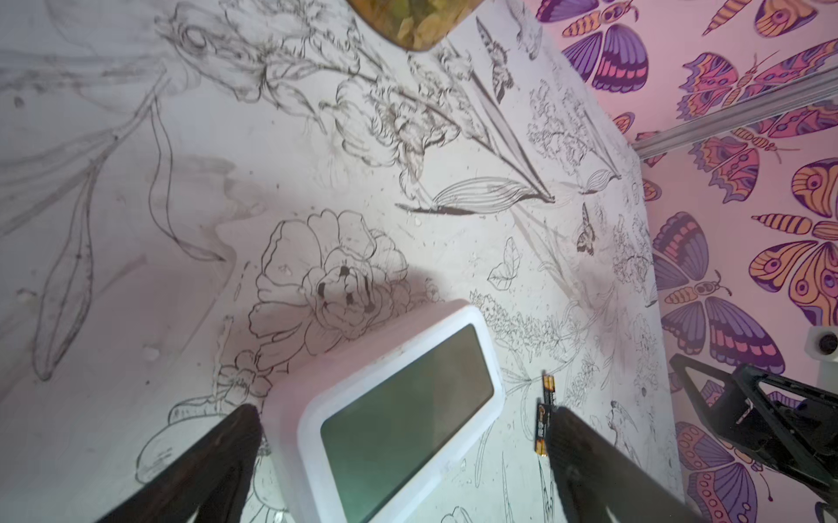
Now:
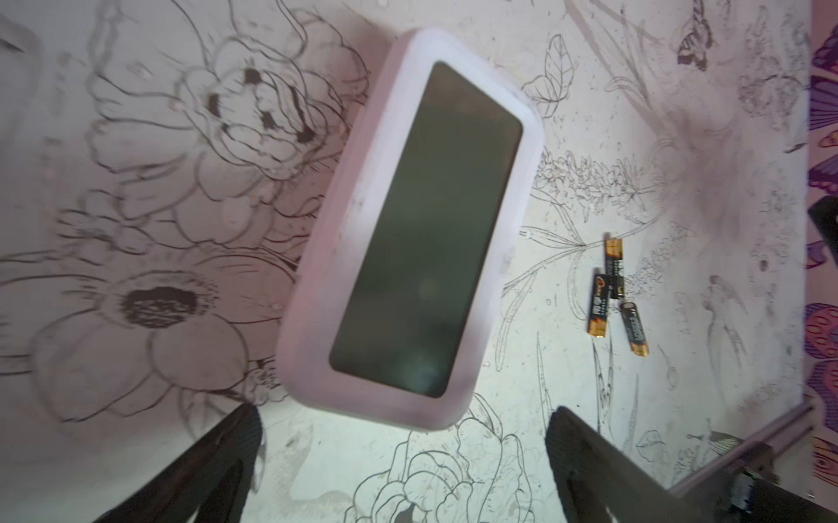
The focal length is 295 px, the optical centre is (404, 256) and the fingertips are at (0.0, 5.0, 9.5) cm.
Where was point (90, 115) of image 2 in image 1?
[253, 300]
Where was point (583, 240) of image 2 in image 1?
[529, 376]
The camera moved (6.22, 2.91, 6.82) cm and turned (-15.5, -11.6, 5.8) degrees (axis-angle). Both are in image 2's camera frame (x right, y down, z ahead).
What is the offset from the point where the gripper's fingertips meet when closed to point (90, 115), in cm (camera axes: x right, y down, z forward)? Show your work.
Match in image 1: (253, 300)
Lens distortion: small
Without the rotation = (253, 300) rotated by (15.5, 11.6, -5.8) degrees = (324, 230)
Shift in x = 324 − 90 = 234 px
Pixels from centre = 324 − 404 = -80 px
Depth = (focal length × move right − pixels from centre × move ahead) / shift = (295 × 6.22 − (-80) × 6.82) / 234 = (1834.9 − (-545.6)) / 234 = 2380.5 / 234 = 10.2 cm
Right of the camera ≈ -10.9 cm
Down from the camera ≈ -4.6 cm
Offset = (right, down, depth) − fingertips = (-10.9, -4.6, 10.2) − (0.0, 5.0, 9.5) = (-10.9, -9.6, 0.7) cm
If I closed now, would that point be between the fingertips? no
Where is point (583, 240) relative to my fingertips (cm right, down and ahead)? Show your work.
Match in image 1: (529, 376)
Lens distortion: small, but non-square pixels can throw off triangulation
Estimated depth ≈ 21.8 cm
Right of the camera = (x − centre x) × depth / focal length = (583 − 404) × 21.8 / 295 = 13.2 cm
Down from the camera = (y − centre y) × depth / focal length = (240 − 256) × 21.8 / 295 = -1.2 cm
Offset = (right, down, depth) − fingertips = (13.2, -1.2, 21.8) − (0.0, 5.0, 9.5) = (13.2, -6.2, 12.3) cm
If I closed now, would that point be between the fingertips? no
